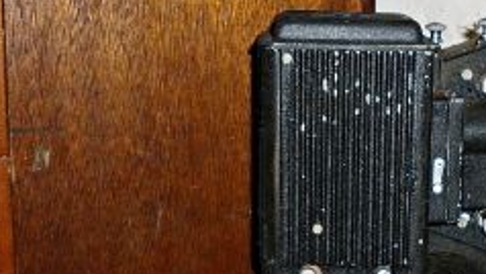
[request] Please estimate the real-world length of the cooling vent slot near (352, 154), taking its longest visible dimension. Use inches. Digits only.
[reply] 4.7
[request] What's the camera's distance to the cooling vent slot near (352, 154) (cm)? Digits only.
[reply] 80.0
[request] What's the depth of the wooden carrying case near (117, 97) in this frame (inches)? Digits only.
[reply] 33.7
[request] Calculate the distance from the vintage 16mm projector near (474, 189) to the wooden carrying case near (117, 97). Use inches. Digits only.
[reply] 8.5
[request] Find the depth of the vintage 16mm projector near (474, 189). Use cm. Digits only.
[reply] 83.1
